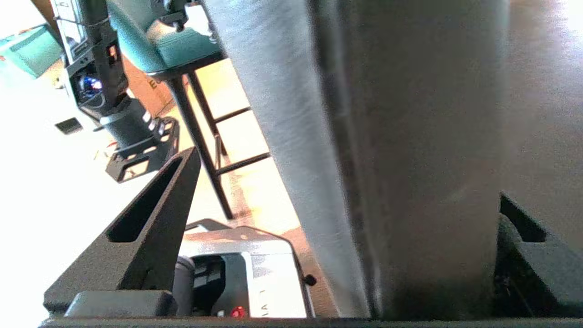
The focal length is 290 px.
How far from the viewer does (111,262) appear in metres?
0.07

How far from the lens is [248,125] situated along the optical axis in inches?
55.81

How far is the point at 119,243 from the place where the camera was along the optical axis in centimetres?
7.3

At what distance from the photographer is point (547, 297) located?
0.203 feet

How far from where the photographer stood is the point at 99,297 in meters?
0.06

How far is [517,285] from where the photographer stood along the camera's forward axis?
0.230 feet

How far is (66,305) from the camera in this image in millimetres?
59

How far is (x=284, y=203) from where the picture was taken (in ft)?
3.27
